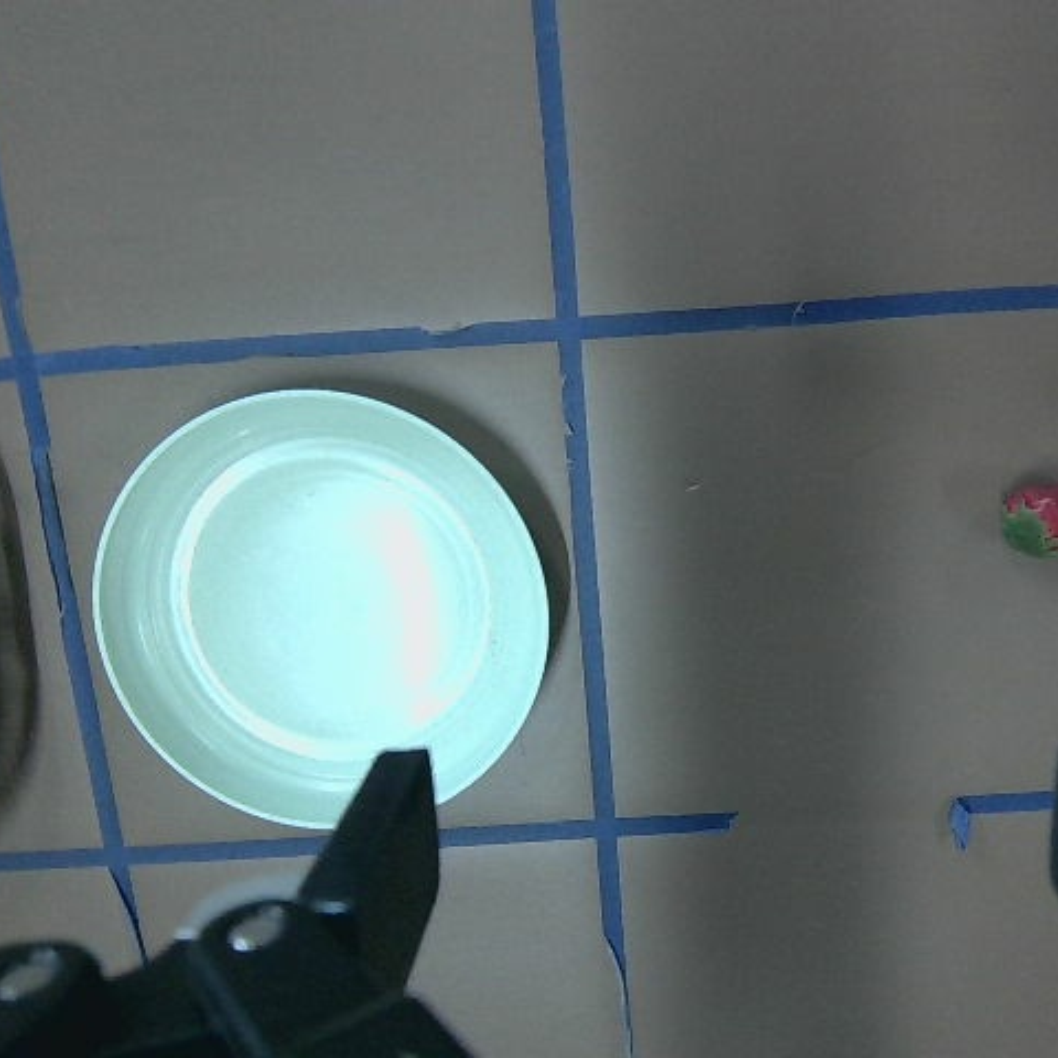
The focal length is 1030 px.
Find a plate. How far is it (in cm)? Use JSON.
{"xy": [320, 589], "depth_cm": 46.7}
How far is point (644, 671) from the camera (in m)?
0.481
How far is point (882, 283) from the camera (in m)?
0.442
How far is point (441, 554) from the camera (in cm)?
46.3
